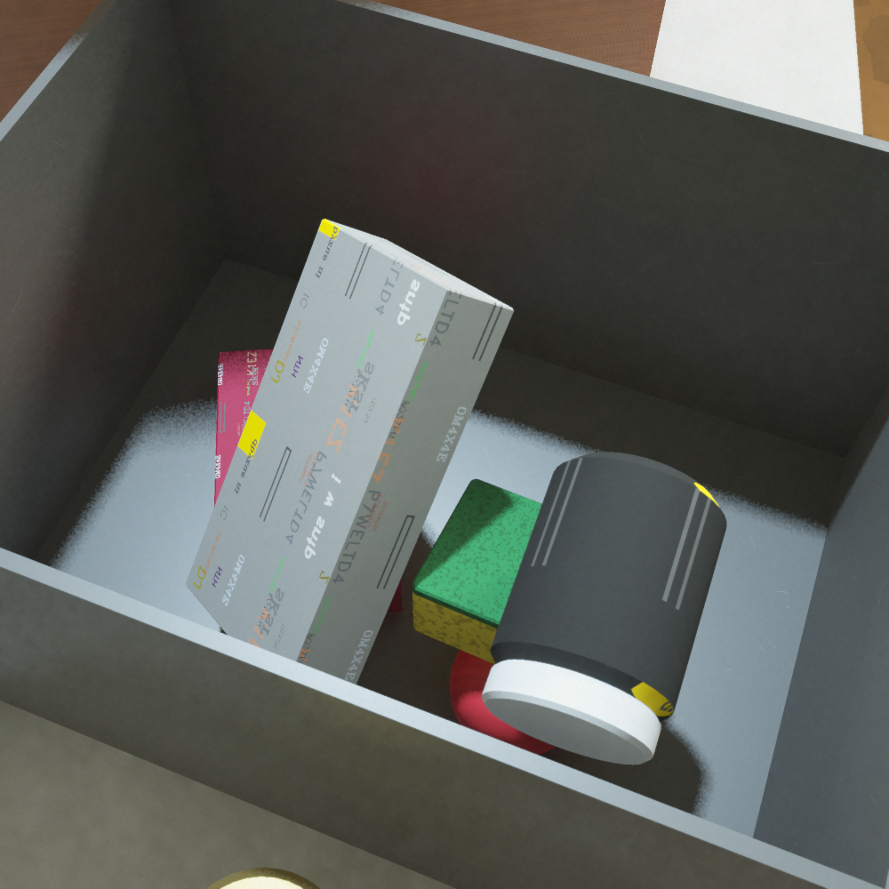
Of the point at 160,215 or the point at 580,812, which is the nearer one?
the point at 580,812

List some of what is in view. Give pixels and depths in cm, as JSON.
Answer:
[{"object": "box", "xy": [344, 450], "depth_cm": 46.8}]

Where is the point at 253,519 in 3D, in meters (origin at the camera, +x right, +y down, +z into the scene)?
(-0.084, 0.033, 0.509)

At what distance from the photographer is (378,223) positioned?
63.7 cm

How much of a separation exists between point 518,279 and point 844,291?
0.171m

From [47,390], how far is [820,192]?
374 millimetres

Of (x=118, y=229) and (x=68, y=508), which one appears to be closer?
(x=118, y=229)

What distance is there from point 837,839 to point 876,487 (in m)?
0.192

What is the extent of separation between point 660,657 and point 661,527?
4.7 cm

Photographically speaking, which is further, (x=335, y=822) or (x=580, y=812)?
(x=335, y=822)

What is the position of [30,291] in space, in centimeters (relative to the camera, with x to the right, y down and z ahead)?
(-18.8, -7.0, 52.7)

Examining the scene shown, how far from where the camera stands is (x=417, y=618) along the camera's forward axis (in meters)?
0.517

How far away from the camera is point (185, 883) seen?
1.751 feet

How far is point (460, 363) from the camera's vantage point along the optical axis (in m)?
0.456

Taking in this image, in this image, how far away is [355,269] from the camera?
0.480 metres

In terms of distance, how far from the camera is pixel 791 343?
592 mm

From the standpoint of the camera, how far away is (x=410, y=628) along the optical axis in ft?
1.957

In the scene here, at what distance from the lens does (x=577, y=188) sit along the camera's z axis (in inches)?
22.00
